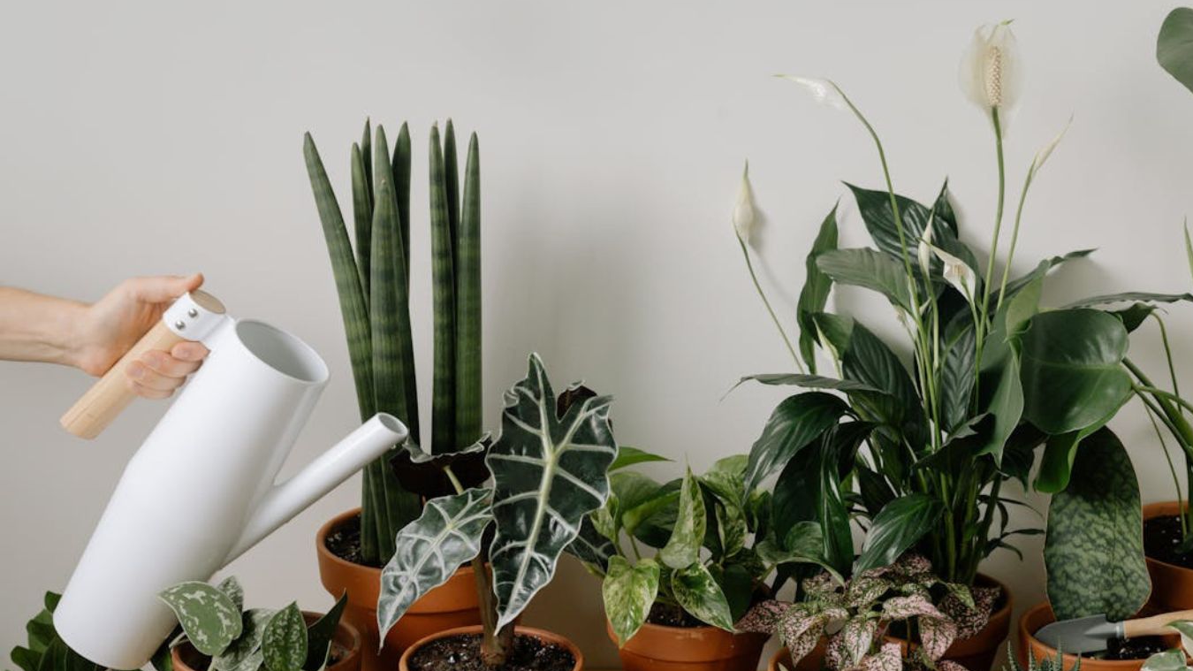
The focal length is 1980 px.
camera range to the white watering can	1.5 m.
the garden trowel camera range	1.6 m.
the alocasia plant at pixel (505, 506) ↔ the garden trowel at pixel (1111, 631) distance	0.5 m.
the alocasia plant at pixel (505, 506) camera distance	1.5 m.
